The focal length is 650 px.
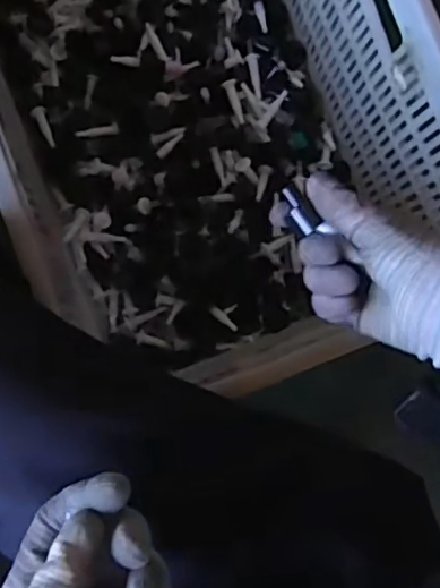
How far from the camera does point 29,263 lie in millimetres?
531

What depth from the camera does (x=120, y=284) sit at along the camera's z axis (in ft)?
2.71

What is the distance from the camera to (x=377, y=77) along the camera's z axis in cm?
69.3

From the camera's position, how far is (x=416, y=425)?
1.348 ft

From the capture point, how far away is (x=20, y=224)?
53.1 cm

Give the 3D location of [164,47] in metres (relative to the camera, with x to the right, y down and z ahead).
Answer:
(-0.073, -0.323, 0.839)

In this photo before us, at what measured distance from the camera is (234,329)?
817 mm

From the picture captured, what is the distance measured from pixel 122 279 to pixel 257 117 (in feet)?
0.91

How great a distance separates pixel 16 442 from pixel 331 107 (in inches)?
24.54

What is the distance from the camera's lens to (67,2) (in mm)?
841

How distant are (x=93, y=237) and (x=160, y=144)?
14.9 cm

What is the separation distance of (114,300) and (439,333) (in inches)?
20.08

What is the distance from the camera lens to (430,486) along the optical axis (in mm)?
1036

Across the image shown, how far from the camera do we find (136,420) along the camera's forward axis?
47.1cm

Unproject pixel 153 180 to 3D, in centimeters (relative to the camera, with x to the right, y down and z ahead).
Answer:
(-8.7, -14.6, 82.8)

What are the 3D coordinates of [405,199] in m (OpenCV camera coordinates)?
(0.215, -0.110, 0.756)

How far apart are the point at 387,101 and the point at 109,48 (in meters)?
0.37
